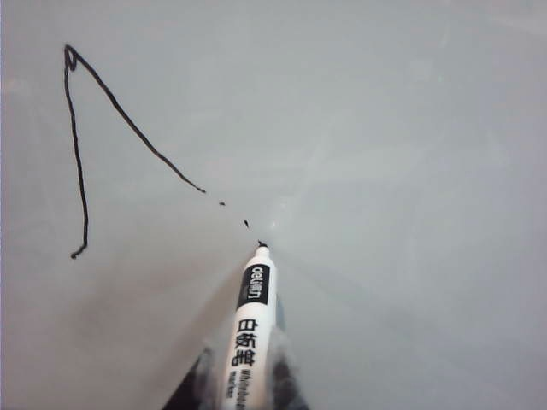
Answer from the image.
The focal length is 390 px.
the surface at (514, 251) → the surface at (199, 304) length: 15.6 cm
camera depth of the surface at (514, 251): 16.5 cm
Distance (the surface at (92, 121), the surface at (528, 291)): 20.8 cm
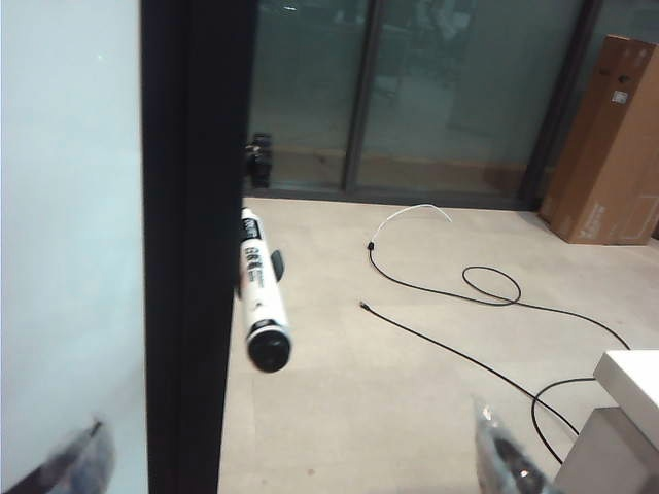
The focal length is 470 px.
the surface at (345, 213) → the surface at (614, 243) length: 146.2 cm
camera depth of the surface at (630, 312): 195.4 cm
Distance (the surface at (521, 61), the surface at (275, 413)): 200.1 cm
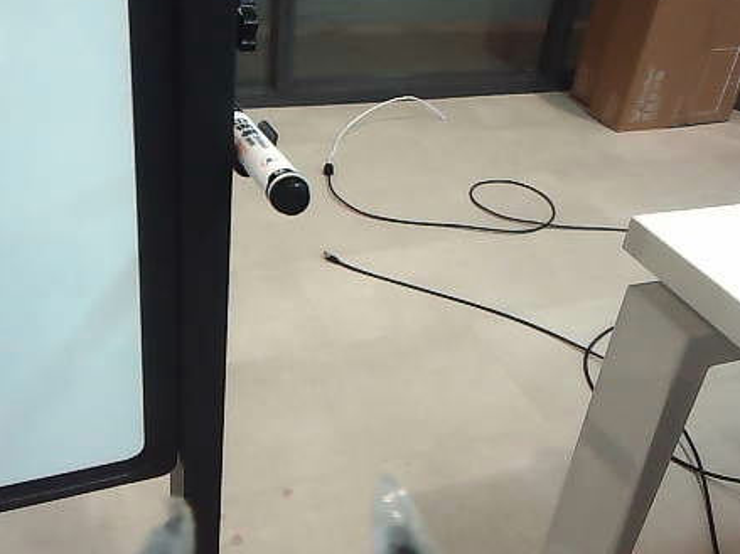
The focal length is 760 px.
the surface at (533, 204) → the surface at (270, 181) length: 196.1 cm
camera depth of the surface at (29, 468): 36.1 cm
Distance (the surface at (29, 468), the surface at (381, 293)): 134.9 cm
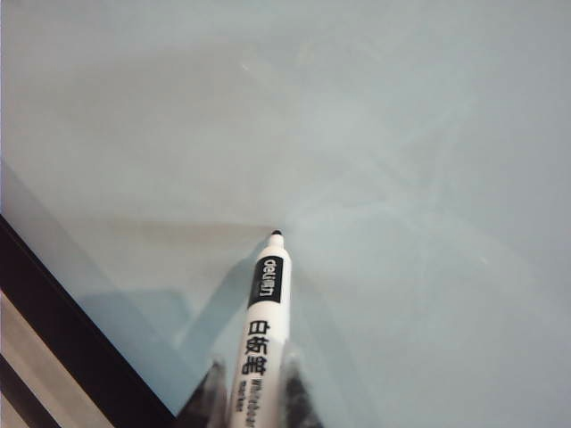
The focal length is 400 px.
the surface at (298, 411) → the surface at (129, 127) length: 16.2 cm
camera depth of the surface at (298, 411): 8.3 cm
